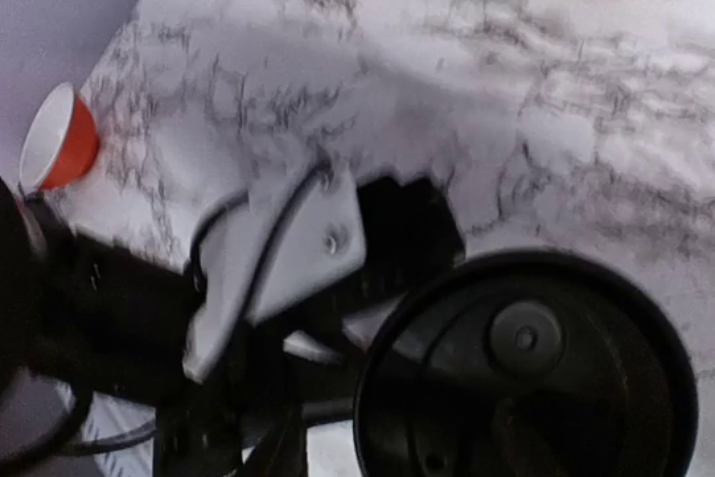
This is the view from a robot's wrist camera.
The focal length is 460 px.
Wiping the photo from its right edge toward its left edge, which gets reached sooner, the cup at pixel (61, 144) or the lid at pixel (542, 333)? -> The lid.
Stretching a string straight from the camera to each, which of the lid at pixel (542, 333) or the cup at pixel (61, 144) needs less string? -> The lid.
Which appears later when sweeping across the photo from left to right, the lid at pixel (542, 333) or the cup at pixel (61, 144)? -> The lid.
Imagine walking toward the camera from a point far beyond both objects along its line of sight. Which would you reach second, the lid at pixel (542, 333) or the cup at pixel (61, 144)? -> The lid.
